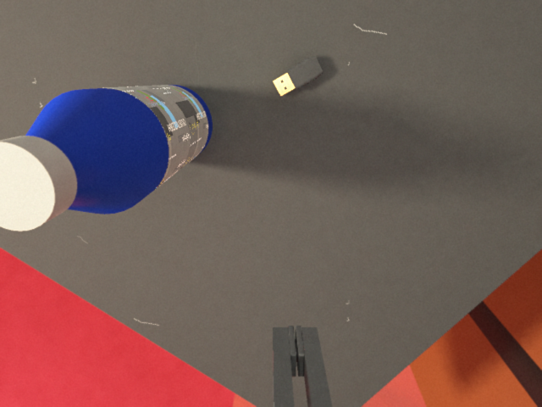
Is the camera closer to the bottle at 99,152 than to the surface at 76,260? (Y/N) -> Y
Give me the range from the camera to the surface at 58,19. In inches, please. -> ~10.5 in
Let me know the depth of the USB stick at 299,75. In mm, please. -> ~260 mm
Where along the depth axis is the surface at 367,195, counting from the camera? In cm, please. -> ~29.6 cm
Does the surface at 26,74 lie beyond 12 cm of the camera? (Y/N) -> Y
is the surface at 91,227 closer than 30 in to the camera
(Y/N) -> Y
